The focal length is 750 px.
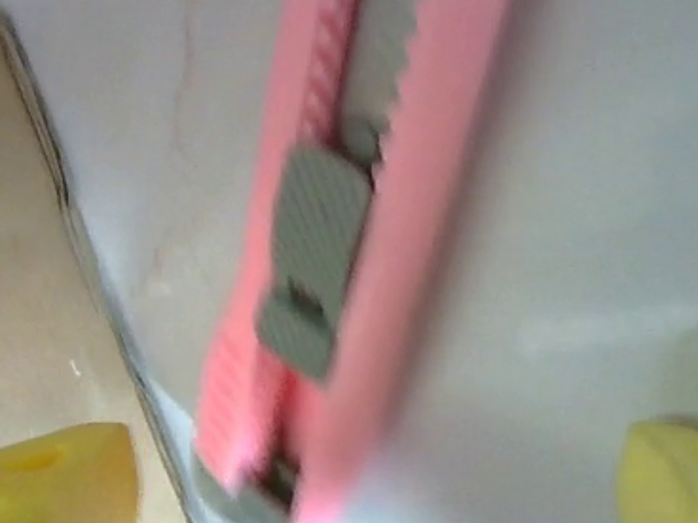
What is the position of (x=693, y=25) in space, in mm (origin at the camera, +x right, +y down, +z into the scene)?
(34, -23, 70)

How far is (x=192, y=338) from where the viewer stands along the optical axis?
0.509 feet

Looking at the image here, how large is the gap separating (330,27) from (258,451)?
75mm

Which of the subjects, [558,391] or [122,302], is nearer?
[558,391]

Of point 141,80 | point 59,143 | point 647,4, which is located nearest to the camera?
point 647,4

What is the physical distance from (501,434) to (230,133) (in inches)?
2.47

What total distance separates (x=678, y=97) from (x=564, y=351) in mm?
38

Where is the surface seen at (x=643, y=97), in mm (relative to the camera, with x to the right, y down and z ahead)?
(31, -17, 76)

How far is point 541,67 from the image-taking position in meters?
0.081

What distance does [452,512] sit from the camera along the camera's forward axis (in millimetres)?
131

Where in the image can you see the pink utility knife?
(391, 120)

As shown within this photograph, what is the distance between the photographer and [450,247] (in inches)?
4.02

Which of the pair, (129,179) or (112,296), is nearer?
(129,179)

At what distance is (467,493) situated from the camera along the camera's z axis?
126 millimetres

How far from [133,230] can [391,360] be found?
6.7cm

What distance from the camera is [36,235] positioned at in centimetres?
15.1

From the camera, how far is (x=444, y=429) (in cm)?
12.2

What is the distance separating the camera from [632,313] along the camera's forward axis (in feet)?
0.296
